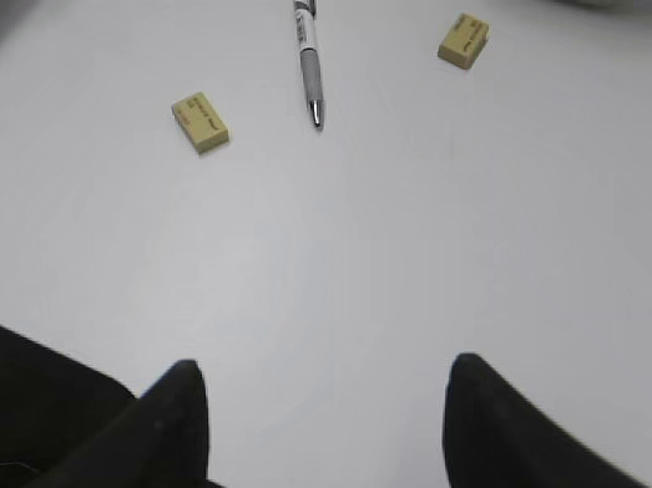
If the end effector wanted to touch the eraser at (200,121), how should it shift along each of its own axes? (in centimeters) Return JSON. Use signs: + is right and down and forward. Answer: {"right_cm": -7.2, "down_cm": -0.6, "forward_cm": 26.9}
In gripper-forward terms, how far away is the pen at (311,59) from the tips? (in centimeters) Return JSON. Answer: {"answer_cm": 30.6}
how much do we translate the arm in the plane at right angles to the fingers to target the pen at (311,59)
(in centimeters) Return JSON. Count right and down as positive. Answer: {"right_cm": -0.6, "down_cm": -3.8}
